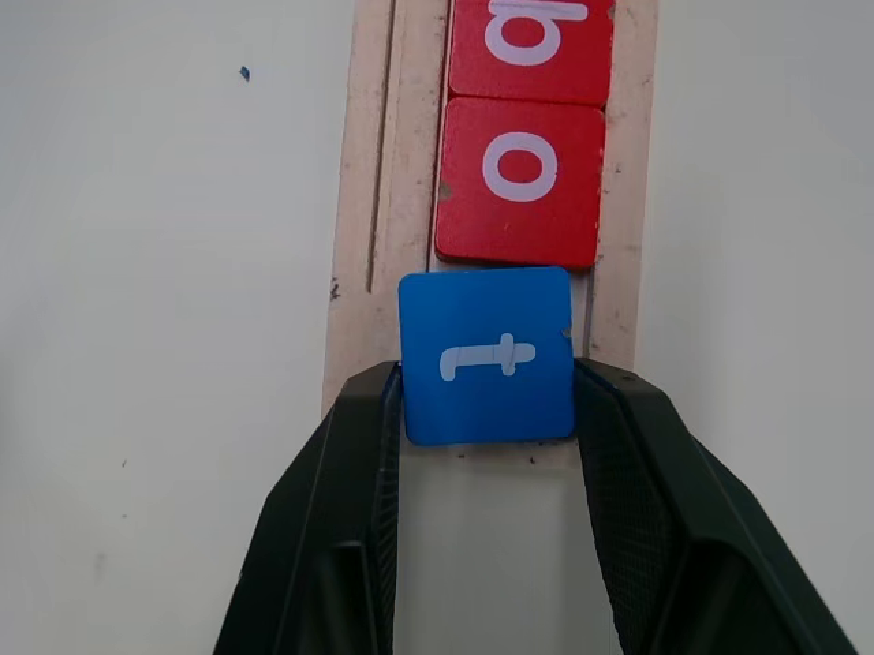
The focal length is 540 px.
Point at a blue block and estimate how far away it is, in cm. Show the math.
Location: (486, 360)
Edge pixels: (483, 271), (490, 441)
Span in the image = √((490 - 483)² + (441 - 271)²) = 170 px
Physical span ≈ 2.9 cm
Depth = focal length · physical span / span in the image = 540 · 2.9 / 170 = 9.2 cm
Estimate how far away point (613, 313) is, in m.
0.105
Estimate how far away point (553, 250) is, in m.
0.098
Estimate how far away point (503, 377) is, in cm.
9.0
